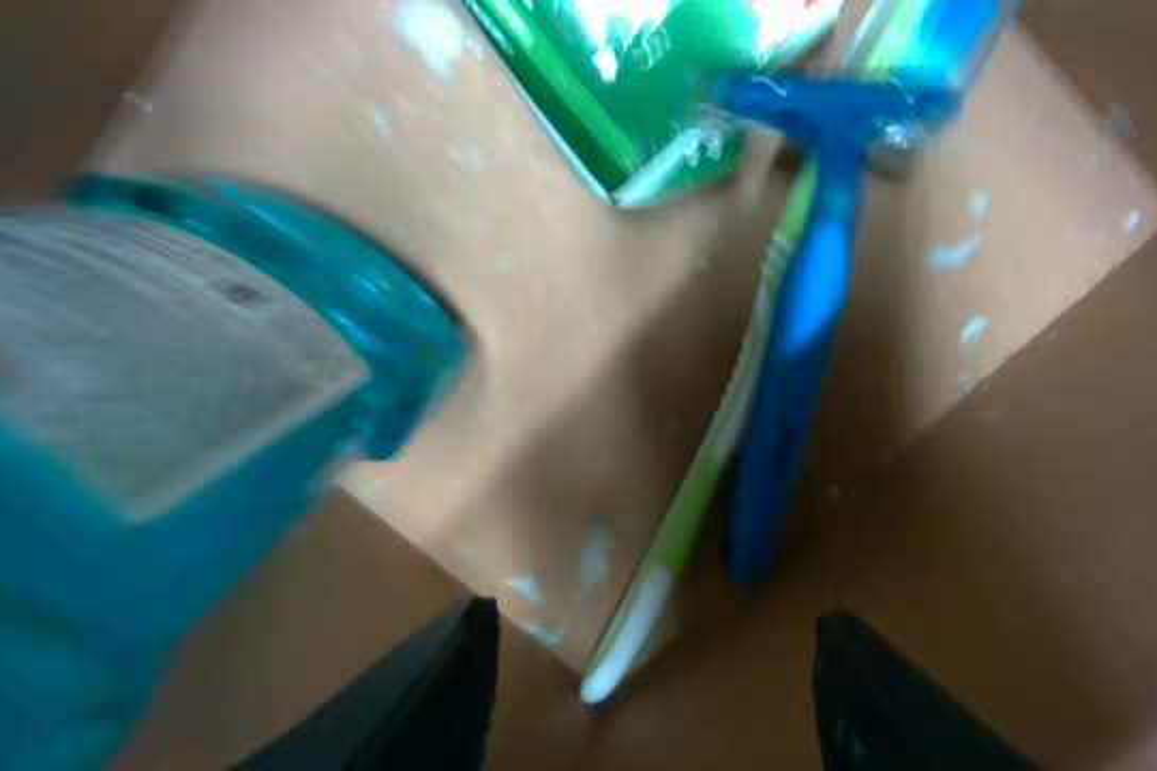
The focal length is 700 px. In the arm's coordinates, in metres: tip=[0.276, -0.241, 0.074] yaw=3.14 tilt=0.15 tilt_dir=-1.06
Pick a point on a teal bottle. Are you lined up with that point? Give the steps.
Teal bottle: at (213, 352)
Going straight down, the gripper lands at: (672, 428)
Offset right in the picture ≈ -0.060 m
Offset up in the picture ≈ 0.036 m
Picture right, in the arm's axes = (cos(yaw), sin(yaw)) = (cos(3.14), sin(3.14)) = (-1.000, 0.002)
Picture up, in the arm's axes = (-sin(yaw), cos(yaw)) = (-0.002, -1.000)
Move = offset right * picture right + offset up * picture up = -0.060 * (-1.000, 0.002) + 0.036 * (-0.002, -1.000) = (0.060, -0.036) m
Goal = tip + move = (0.276, -0.241) + (0.060, -0.036) = (0.336, -0.277) m
Distance to move = sqrt(0.060^2 + (-0.036)^2) = 0.070 m
Lined up (within 0.02 m)? 0.070 >= 0.02, so no
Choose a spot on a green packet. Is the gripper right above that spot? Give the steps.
Green packet: at (613, 61)
Going straight down, the gripper lands at: (672, 428)
Offset right in the picture ≈ -0.009 m
Offset up in the picture ≈ 0.077 m
Picture right, in the arm's axes = (cos(yaw), sin(yaw)) = (cos(3.14), sin(3.14)) = (-1.000, 0.002)
Picture up, in the arm's axes = (-sin(yaw), cos(yaw)) = (-0.002, -1.000)
Move = offset right * picture right + offset up * picture up = -0.009 * (-1.000, 0.002) + 0.077 * (-0.002, -1.000) = (0.009, -0.077) m
Goal = tip + move = (0.276, -0.241) + (0.009, -0.077) = (0.285, -0.318) m
Distance to move = sqrt(0.009^2 + (-0.077)^2) = 0.078 m
Lined up (within 0.02 m)? 0.078 >= 0.02, so no
